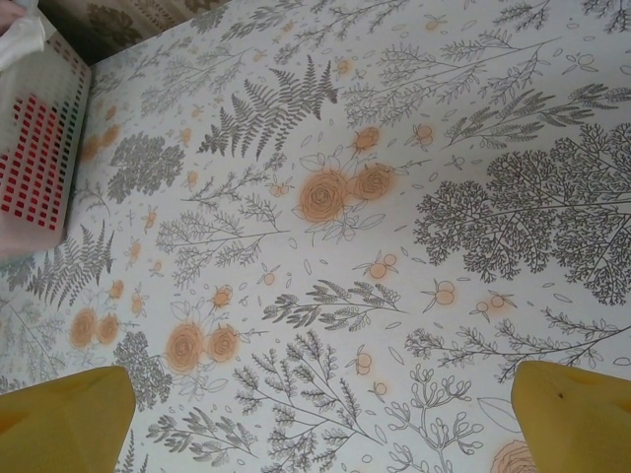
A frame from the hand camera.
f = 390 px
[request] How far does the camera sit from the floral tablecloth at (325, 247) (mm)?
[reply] approx. 290 millimeters
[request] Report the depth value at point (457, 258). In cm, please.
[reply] approx. 24.3 centimeters
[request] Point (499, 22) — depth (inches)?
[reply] approx. 11.0 inches
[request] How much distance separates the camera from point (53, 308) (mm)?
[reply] approx. 427 millimeters
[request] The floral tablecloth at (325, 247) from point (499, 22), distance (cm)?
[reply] approx. 20.9 centimeters
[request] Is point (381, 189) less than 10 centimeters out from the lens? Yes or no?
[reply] no
